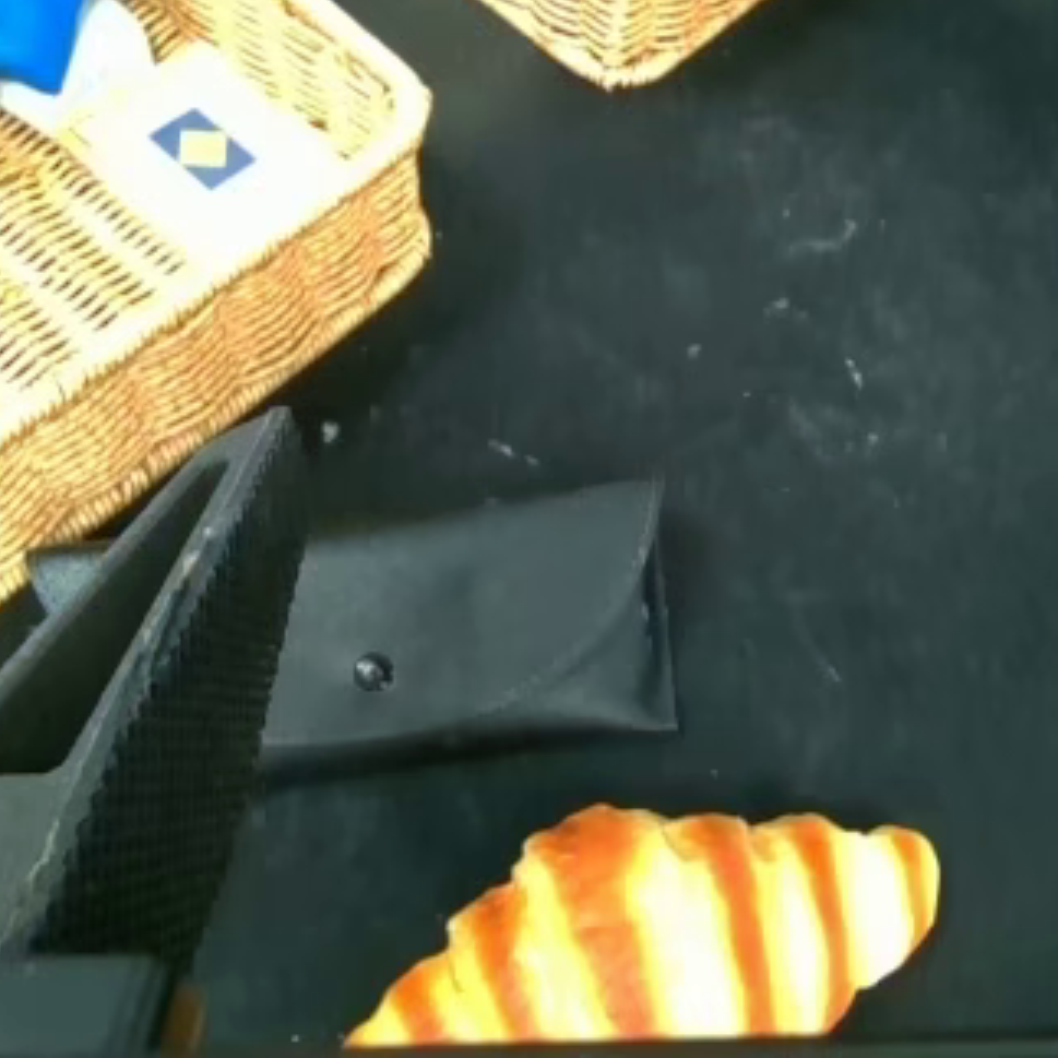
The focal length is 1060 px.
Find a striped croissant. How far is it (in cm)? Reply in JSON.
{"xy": [673, 928], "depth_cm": 23.9}
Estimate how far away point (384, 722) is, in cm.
27.3
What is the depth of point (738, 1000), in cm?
23.5
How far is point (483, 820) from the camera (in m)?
0.289
